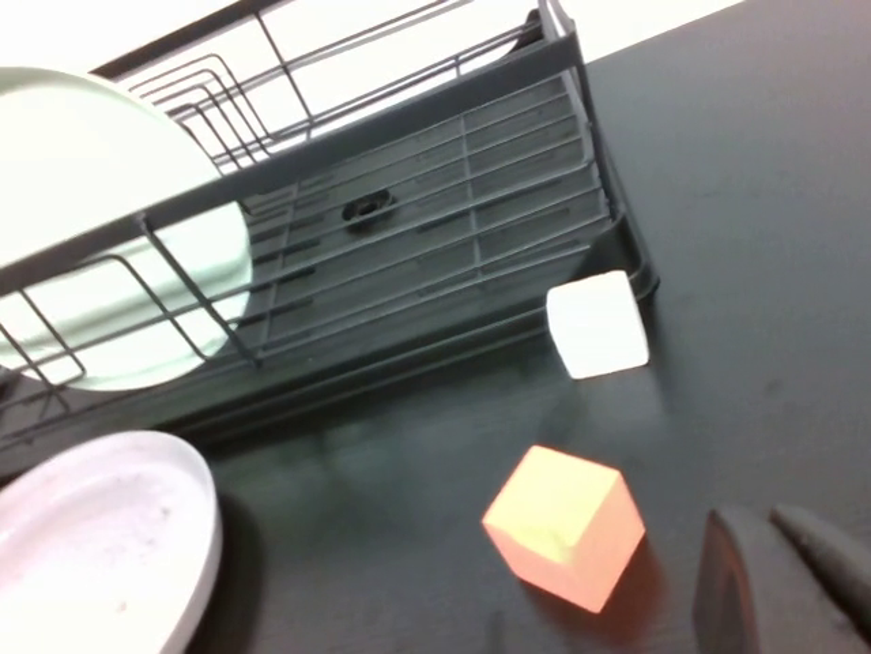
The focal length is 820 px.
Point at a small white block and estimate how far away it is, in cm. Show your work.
Position in the image: (594, 319)
Edge pixels: (584, 280), (607, 372)
Apparent span = sqrt((607 - 584)**2 + (372 - 280)**2) = 95 px
Actual span ~ 4.3 cm
Distance from the camera = focal length * actual span / apparent span = 820 * 4.3 / 95 = 37.1 cm
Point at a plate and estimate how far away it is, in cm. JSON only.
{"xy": [110, 527], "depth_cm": 41.7}
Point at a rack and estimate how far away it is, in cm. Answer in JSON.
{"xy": [418, 207], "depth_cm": 53.4}
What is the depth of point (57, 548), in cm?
42.0
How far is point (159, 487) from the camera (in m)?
0.424
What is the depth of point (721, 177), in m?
0.451
